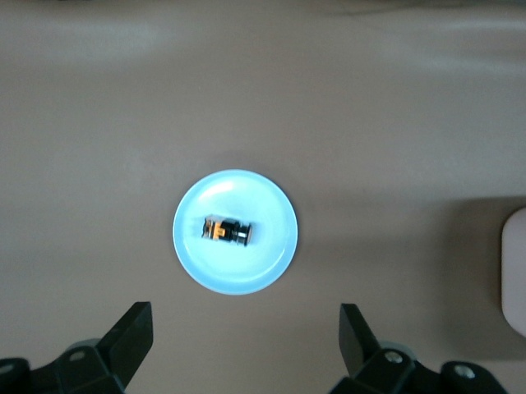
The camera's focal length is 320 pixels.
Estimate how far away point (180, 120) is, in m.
0.486
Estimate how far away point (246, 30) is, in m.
0.480
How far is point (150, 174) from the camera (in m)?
0.489
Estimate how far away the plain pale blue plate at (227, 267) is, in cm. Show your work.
Real size: about 18.7 cm
Opposite edges: (235, 170), (235, 294)
Apparent size = 294 - 170 = 124 px
Distance from the camera = focal length * real size / apparent size = 320 * 18.7 / 124 = 48.3 cm
